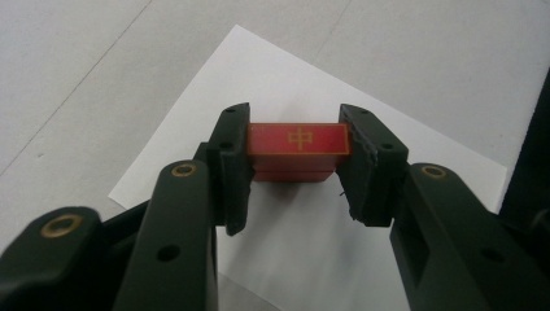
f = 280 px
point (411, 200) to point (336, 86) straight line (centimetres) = 8.0
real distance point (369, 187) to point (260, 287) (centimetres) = 6.4
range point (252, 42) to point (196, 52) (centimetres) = 2.9
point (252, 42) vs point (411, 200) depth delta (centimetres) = 7.0
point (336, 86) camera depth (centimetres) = 13.9
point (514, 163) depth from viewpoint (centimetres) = 13.2
